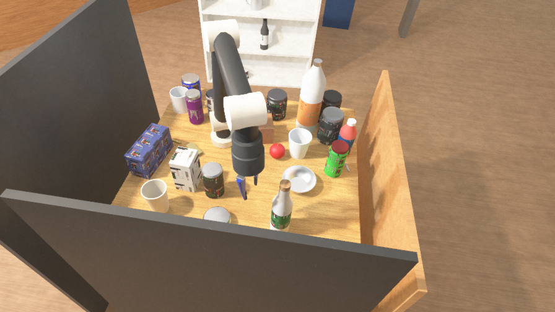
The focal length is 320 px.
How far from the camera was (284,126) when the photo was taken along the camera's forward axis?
1322mm

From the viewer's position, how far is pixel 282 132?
1299 millimetres

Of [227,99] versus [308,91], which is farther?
[308,91]

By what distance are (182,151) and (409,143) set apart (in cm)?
171.8

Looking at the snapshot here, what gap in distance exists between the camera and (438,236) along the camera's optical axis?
173.8cm

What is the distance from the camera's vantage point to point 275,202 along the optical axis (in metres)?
0.89

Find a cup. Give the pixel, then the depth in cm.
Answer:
[154, 192], 100.3 cm

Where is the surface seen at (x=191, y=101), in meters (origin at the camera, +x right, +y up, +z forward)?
(-0.327, 0.207, 1.199)

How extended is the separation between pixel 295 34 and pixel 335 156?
161.6 centimetres

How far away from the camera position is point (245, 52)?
7.649 ft

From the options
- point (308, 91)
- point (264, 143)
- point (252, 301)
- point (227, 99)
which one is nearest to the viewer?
point (227, 99)

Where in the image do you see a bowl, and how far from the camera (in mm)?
(300,178), 1140 mm

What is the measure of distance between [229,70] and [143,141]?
1.685ft

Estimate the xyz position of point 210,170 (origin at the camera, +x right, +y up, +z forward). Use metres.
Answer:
(-0.209, -0.045, 0.987)

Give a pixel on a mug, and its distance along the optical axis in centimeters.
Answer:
[179,101], 128.4 centimeters

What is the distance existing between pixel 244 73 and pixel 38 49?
1.880ft

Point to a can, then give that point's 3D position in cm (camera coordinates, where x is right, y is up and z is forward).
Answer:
[213,179], at (-19.9, -7.4, 98.1)

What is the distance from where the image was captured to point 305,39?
95.39 inches

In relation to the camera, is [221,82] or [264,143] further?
[264,143]

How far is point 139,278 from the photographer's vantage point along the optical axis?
886 millimetres

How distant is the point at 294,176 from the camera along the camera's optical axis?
114.2 centimetres
